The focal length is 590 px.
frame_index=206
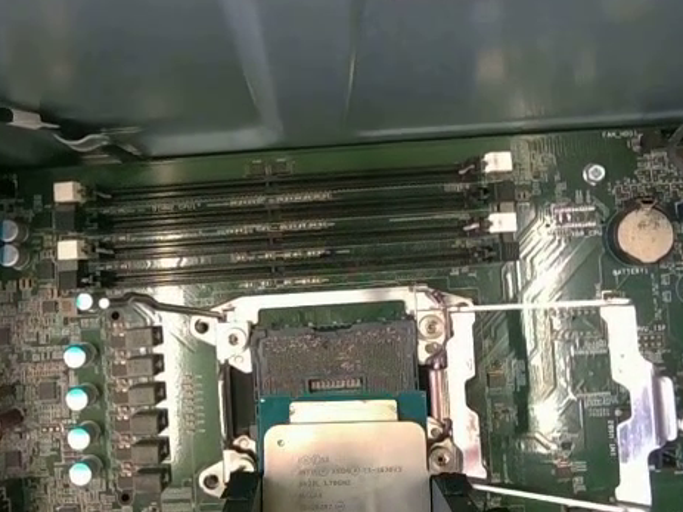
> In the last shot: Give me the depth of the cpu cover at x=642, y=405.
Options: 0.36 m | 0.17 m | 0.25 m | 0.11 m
0.17 m
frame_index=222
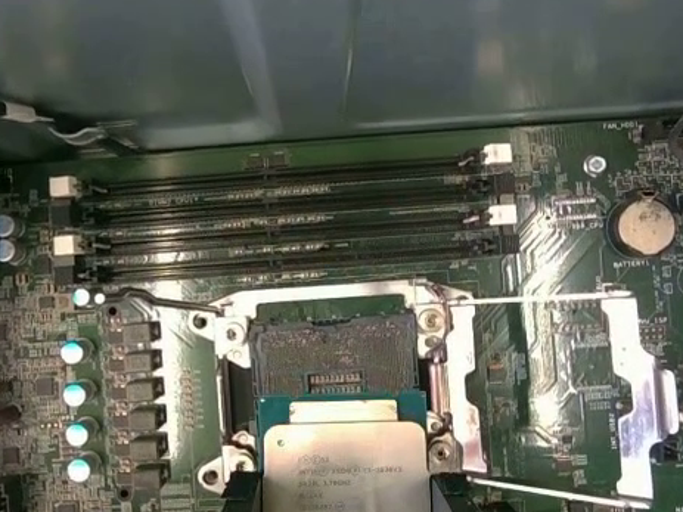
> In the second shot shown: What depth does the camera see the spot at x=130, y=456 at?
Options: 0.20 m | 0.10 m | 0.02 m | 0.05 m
0.20 m
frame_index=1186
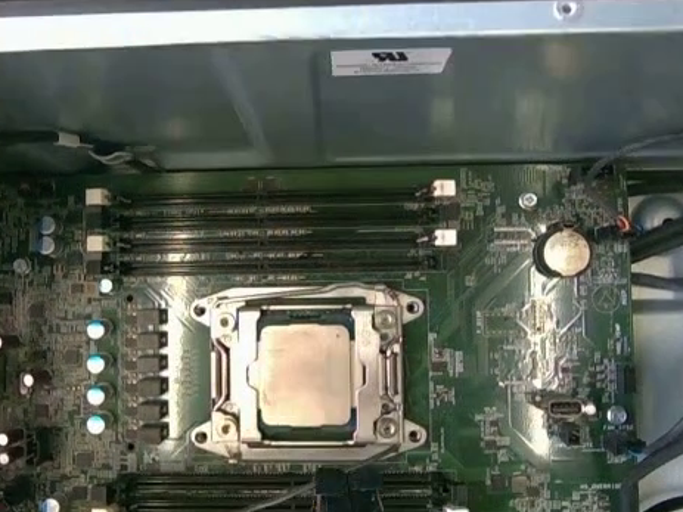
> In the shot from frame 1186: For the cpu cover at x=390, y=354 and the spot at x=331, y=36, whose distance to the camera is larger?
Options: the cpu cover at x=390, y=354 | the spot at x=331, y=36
the cpu cover at x=390, y=354
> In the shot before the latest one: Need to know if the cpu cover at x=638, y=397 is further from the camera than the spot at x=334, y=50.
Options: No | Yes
Yes
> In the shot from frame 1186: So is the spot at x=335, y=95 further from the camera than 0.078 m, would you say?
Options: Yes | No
Yes
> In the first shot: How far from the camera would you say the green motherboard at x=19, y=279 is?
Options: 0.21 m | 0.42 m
0.21 m
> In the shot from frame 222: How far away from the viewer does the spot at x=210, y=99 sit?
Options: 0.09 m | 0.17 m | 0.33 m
0.17 m
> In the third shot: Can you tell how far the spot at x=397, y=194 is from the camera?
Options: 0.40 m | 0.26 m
0.26 m
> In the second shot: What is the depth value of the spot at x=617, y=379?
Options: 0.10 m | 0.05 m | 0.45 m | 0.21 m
0.21 m
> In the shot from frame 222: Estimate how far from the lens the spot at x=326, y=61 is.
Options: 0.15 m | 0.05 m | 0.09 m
0.15 m
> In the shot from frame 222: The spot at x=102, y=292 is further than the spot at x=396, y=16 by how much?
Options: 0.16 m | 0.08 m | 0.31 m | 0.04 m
0.08 m
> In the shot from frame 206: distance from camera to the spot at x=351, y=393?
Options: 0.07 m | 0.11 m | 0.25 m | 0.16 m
0.16 m
